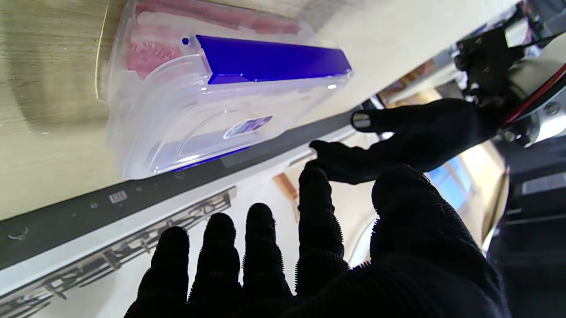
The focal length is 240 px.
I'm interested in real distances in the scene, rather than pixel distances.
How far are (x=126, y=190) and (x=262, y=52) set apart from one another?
0.429 meters

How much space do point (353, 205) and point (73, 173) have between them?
76.1 cm

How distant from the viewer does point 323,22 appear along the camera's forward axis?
0.861ft

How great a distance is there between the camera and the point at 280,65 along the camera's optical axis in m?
0.157

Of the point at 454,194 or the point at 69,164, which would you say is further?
the point at 454,194

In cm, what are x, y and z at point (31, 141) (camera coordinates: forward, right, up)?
(21.3, -21.8, 1.7)

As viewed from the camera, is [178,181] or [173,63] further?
[178,181]

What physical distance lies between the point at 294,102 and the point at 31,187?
0.337 m

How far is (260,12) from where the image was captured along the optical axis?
0.200 metres

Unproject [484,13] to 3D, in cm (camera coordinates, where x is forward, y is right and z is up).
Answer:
(53.7, 47.6, 33.2)

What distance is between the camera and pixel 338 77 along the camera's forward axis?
21.0 cm

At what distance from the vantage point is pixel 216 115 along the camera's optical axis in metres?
0.162

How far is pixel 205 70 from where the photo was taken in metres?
0.119

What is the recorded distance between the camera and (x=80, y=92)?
18.7cm

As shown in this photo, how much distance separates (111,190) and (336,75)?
444mm

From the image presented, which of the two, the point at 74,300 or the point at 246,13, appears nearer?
the point at 246,13

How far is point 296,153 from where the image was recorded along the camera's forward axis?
2.497 feet
